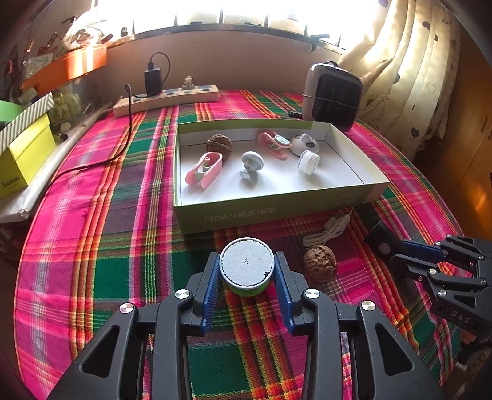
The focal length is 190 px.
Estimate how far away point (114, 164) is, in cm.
20.8
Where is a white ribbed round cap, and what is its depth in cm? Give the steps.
Position in the image: (309, 162)
Edges: (303, 173), (313, 152)
Size in pixels = √((313 − 303)² + (173 − 152)²) = 23 px
Actual size ≈ 2.7 cm
Distance from the camera = focal length × actual size / size in pixels = 190 × 2.7 / 23 = 22.3 cm
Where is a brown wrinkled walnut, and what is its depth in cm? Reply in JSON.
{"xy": [320, 265], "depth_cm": 12.4}
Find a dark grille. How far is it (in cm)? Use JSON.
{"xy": [334, 95], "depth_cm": 27.6}
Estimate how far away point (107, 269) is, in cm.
12.3
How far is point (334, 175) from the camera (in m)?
0.230
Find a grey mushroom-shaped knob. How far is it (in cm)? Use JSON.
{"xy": [252, 163], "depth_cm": 19.8}
